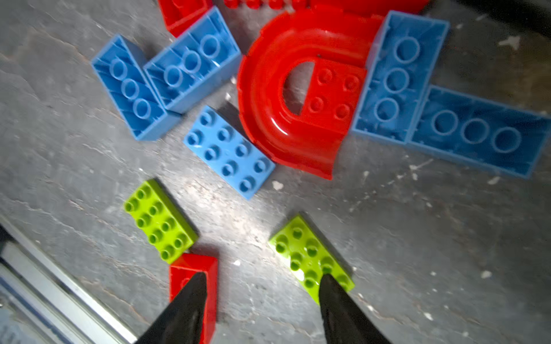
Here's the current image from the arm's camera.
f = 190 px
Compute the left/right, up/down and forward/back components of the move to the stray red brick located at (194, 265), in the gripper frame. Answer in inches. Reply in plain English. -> Using the gripper's own axes, the move from the fingertips to the stray red brick located at (194, 265) is 2.0 inches to the left, 1.5 inches down and 1.6 inches forward.
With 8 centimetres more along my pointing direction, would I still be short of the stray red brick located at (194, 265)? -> Nope.
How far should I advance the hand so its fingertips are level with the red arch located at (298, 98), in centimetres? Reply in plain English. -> In the pointing direction, the distance still to close between the jaws and the red arch located at (298, 98) is 8.8 centimetres.
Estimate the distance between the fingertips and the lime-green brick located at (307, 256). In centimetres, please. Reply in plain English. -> The Euclidean distance from the gripper fingertips to the lime-green brick located at (307, 256) is 5.7 centimetres.
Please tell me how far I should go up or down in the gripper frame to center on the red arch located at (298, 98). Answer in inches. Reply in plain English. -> In the gripper frame, the vertical correction needed to align with the red arch located at (298, 98) is 2.7 inches up.
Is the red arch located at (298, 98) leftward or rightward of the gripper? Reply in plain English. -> Relative to the gripper, the red arch located at (298, 98) is on the right.
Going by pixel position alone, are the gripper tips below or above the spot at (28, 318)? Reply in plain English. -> In the shot, the gripper tips are above the spot at (28, 318).
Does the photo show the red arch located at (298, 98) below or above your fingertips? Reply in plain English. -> The red arch located at (298, 98) appears above the fingertips in the photo.
